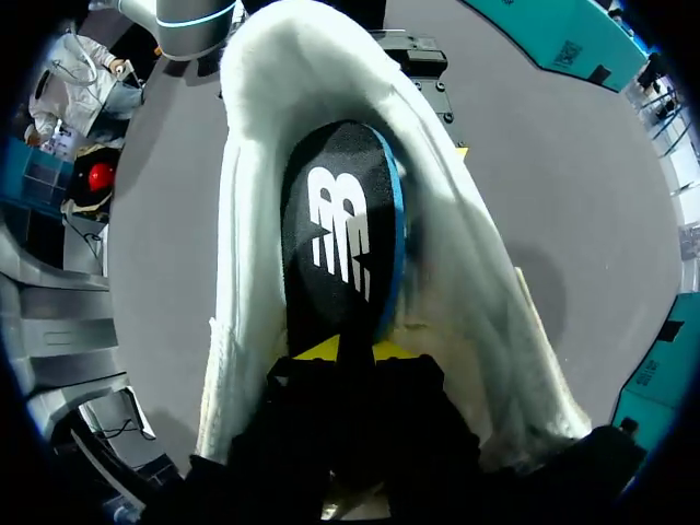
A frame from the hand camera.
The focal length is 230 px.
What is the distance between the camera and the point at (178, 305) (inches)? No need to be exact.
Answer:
6in.
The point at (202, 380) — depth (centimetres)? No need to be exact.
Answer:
15cm.
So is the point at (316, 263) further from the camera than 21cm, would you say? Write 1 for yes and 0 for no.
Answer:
0
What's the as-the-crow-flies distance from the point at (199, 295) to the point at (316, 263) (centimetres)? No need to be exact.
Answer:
12cm.
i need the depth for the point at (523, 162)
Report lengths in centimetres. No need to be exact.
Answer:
13cm.
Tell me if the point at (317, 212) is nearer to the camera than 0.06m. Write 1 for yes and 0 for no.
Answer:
0
